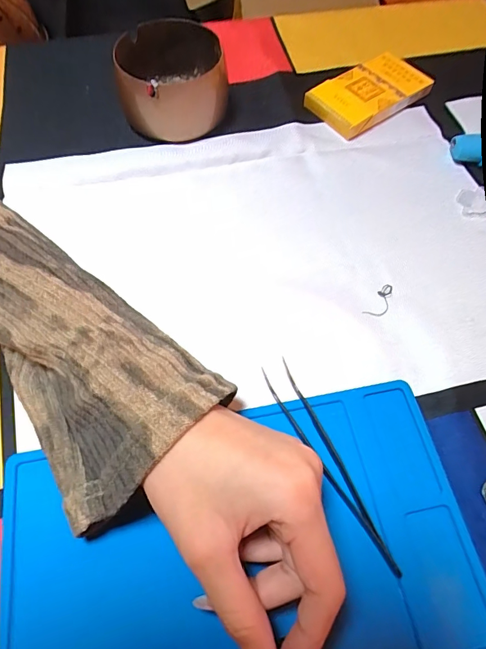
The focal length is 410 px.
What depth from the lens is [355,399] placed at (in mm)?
238

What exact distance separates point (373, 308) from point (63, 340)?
7.30 inches

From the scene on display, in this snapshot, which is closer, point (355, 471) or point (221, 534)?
point (221, 534)

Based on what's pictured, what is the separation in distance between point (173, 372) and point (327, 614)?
11.6cm

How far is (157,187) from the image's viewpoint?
324 millimetres

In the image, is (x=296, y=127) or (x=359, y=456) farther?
(x=296, y=127)

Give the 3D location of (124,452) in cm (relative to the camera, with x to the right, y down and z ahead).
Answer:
(-5.2, 5.5, 17.9)

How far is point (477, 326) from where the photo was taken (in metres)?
0.264

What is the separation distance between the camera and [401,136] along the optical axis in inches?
13.42

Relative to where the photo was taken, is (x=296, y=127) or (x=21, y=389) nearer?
(x=21, y=389)

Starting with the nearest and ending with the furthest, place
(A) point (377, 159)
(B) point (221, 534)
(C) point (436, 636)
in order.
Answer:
1. (B) point (221, 534)
2. (C) point (436, 636)
3. (A) point (377, 159)

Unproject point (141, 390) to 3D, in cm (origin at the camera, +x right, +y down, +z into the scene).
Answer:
(-4.5, 2.9, 18.4)

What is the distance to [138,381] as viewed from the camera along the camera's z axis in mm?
186

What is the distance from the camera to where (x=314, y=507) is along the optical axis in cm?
15.8

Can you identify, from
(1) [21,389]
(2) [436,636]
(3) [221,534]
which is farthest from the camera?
(1) [21,389]

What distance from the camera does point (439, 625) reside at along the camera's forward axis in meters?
0.190

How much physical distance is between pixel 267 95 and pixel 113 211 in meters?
0.174

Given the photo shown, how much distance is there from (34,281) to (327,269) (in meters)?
0.181

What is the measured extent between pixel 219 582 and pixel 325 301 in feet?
0.557

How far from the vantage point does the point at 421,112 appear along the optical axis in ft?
1.164

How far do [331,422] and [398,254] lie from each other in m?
0.131

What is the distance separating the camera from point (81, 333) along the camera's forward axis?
19.5 centimetres

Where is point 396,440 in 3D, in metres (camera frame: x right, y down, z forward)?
(0.086, 0.065, 0.230)
